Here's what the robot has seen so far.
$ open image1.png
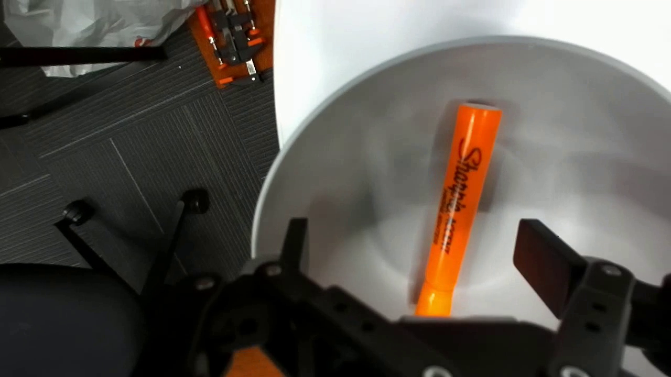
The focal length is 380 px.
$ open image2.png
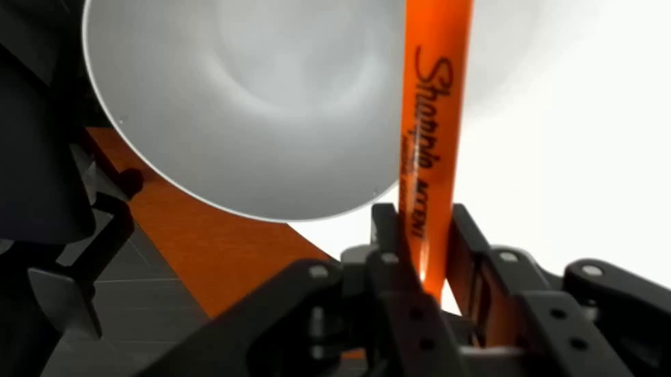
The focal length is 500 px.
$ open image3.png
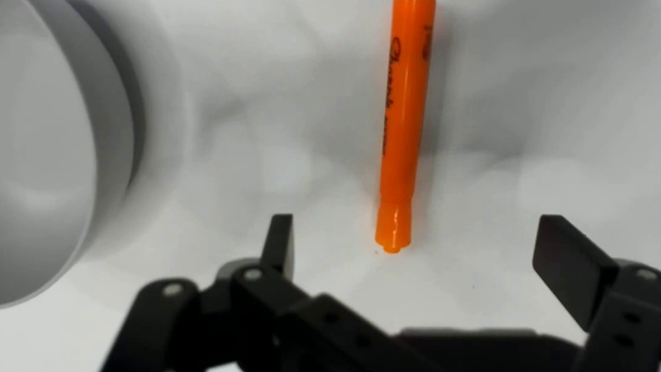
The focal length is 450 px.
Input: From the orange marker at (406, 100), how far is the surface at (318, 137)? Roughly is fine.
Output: Best guess: 2 inches.
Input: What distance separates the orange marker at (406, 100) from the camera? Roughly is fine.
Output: Depth: 8 inches.
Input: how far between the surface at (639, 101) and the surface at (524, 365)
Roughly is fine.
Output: approx 6 inches
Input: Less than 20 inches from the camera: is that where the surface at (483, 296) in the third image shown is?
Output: Yes.
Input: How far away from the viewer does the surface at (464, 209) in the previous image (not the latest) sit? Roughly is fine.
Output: Around 6 inches.
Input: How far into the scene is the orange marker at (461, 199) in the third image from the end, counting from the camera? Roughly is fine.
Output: Roughly 7 inches from the viewpoint.
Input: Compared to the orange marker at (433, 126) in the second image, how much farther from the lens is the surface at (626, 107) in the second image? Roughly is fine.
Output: Around 6 inches, I think.
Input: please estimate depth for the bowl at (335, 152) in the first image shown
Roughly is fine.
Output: Around 7 inches.
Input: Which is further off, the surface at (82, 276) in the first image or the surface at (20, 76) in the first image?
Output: My answer is the surface at (20, 76) in the first image.
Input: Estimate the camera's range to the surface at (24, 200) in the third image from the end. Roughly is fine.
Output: The depth is 44 inches.
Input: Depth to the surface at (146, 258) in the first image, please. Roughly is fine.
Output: It's about 45 inches away.
